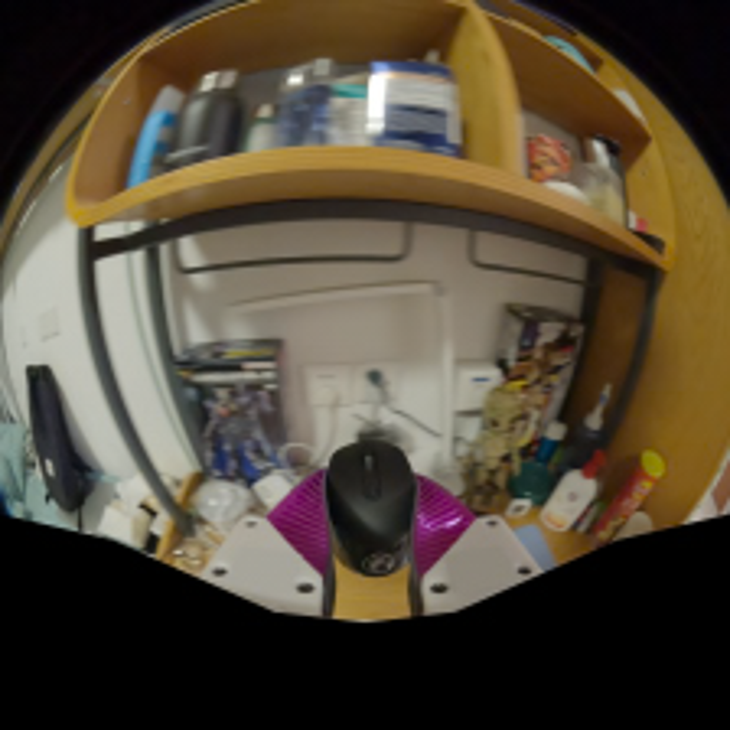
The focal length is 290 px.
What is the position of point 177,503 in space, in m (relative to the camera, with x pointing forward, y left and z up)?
(0.377, 0.336, -0.249)

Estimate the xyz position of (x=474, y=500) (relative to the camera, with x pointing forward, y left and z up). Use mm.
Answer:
(497, -218, -273)

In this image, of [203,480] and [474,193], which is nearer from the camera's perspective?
[474,193]

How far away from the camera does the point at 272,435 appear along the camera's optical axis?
482 millimetres

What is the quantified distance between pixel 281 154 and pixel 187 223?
0.215m

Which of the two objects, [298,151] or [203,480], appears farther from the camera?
[203,480]

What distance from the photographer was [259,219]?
0.940ft

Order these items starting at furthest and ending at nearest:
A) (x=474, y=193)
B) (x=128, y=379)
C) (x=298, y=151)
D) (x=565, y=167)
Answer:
(x=128, y=379), (x=565, y=167), (x=474, y=193), (x=298, y=151)

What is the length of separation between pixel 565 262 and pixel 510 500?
52.8 cm

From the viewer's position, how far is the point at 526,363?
489mm

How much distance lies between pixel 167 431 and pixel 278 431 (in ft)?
1.025

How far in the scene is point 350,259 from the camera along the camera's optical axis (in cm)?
33.9

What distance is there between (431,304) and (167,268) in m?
0.493

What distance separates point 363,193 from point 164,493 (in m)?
0.524

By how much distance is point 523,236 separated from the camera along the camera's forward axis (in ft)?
1.053

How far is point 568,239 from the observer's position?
32.5 centimetres

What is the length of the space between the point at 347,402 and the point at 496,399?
28.6 centimetres

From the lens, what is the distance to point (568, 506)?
1.240ft

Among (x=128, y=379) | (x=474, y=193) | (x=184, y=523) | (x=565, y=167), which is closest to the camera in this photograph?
(x=474, y=193)

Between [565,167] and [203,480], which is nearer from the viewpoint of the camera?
[565,167]

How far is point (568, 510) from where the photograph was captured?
377 mm

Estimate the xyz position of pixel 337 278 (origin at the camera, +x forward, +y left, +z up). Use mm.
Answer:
(458, 47, 142)

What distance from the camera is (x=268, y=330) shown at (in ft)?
1.588
